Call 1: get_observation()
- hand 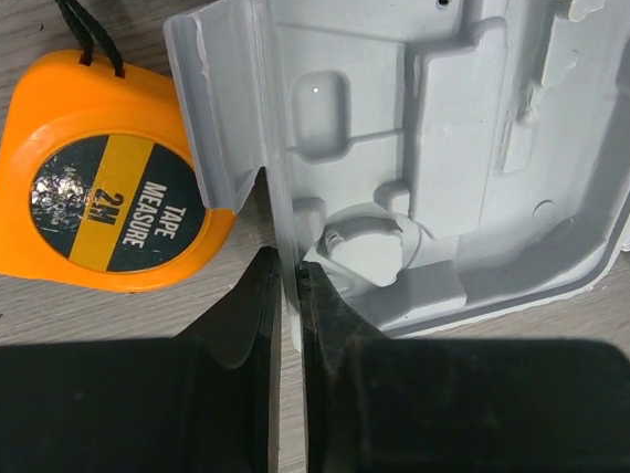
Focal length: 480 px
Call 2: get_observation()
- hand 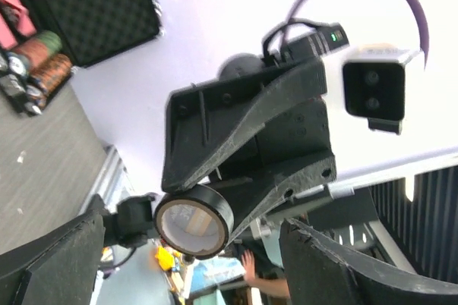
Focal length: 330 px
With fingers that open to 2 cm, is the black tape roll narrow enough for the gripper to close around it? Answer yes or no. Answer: no
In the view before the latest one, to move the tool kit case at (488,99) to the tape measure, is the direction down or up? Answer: down
